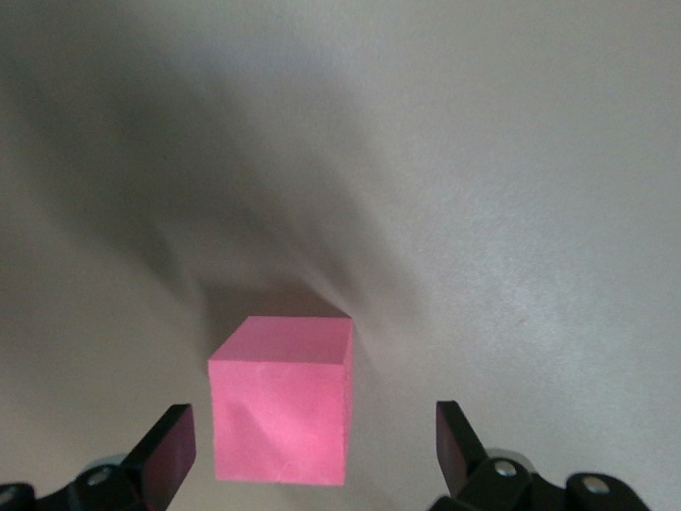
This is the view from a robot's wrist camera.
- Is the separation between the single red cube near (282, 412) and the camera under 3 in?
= No
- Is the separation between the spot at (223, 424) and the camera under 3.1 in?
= No
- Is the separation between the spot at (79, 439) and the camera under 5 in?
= No
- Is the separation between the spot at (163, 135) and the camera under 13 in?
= Yes
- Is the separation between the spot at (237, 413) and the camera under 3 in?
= No
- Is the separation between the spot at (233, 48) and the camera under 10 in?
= Yes
